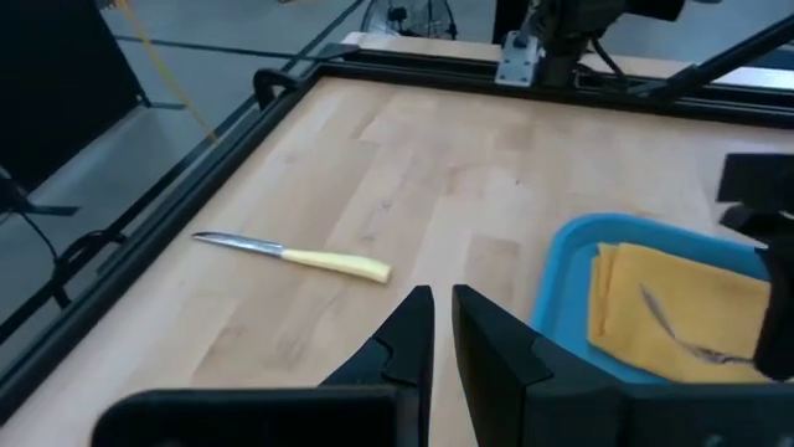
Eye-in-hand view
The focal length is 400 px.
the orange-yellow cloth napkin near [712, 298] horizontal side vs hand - right
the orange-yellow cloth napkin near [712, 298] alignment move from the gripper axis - 24.7 cm to the right / 11.1 cm down
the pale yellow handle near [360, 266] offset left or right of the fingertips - 4.8 cm to the left
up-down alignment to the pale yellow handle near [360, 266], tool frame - 10.4 cm down
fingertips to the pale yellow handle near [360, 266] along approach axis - 23.9 cm
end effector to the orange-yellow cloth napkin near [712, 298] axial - 19.3 cm
